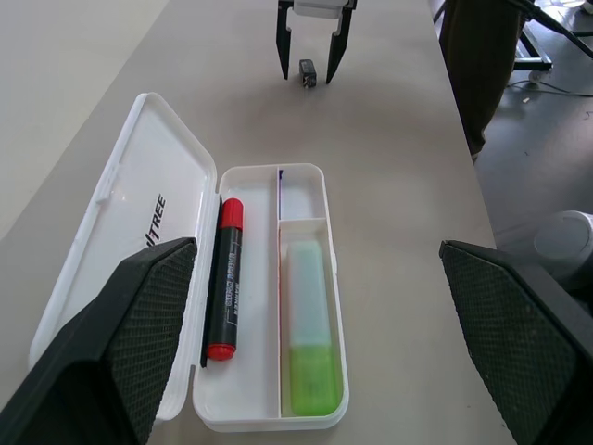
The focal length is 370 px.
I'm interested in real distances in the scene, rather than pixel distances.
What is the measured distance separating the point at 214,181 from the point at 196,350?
129 mm

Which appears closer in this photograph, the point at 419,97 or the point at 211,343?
the point at 211,343

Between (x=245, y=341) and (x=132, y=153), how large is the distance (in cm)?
13.4

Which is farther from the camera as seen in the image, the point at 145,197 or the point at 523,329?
the point at 145,197

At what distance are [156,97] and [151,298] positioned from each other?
0.200 m

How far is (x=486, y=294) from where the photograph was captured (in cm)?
8.0

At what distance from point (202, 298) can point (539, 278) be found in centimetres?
19.4

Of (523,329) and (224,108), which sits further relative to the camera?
(224,108)

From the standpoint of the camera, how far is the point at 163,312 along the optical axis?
7.7cm

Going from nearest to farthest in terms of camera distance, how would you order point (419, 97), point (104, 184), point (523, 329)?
point (523, 329) → point (104, 184) → point (419, 97)

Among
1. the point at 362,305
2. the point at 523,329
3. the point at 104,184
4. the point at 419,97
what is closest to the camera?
the point at 523,329

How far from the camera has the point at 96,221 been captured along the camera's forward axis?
172mm

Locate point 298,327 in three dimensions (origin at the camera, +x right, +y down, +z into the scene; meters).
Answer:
(0.002, 0.067, 0.234)

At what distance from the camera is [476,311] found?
85 mm

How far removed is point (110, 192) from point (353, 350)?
0.171 m

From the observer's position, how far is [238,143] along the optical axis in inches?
14.29

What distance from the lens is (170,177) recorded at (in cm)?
24.0

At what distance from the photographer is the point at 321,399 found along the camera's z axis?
20.8 cm

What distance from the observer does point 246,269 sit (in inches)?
10.51

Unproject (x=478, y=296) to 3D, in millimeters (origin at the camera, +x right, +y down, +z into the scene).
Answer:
(42, 17, 84)

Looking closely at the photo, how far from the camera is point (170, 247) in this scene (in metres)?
0.087

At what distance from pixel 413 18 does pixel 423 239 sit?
1.214 feet

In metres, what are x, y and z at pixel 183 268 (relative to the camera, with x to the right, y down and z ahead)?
(-0.029, 0.011, 0.093)
